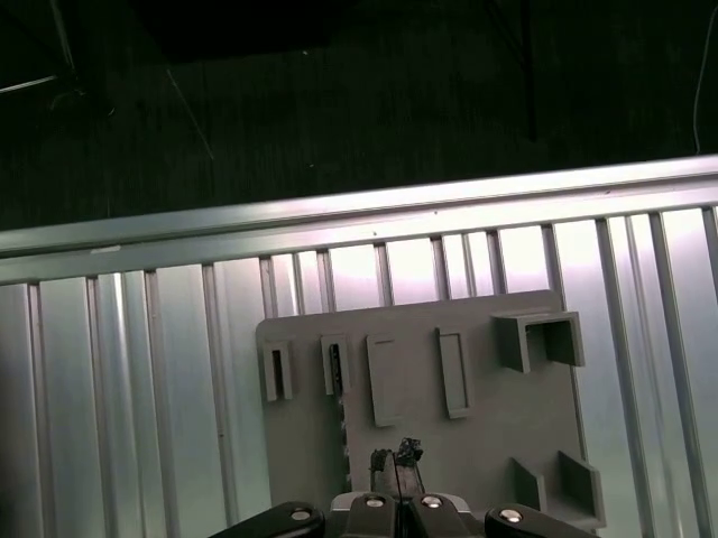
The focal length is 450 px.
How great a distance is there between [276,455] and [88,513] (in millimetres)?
131

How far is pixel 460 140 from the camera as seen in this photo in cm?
113.2

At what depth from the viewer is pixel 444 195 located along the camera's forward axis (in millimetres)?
309

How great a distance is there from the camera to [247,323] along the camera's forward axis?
301 mm

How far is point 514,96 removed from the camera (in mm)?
1148

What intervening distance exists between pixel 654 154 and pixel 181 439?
1.314m

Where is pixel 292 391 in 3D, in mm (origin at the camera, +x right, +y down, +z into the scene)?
(-41, 72, 272)

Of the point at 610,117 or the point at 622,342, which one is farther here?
the point at 610,117

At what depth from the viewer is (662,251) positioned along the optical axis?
313 millimetres

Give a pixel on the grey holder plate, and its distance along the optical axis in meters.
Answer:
(470, 447), 0.293 meters

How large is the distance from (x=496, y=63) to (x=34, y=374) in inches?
47.63

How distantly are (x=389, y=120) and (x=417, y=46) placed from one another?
0.219 metres

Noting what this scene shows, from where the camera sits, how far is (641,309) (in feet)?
1.015

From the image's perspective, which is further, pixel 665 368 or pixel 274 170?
pixel 274 170

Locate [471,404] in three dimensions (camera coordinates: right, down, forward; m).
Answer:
(0.072, 0.083, 0.282)

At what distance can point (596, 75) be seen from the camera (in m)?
1.162

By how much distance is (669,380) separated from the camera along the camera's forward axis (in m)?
0.306

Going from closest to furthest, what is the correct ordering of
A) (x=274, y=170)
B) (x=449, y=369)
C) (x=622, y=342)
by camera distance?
(x=449, y=369) → (x=622, y=342) → (x=274, y=170)
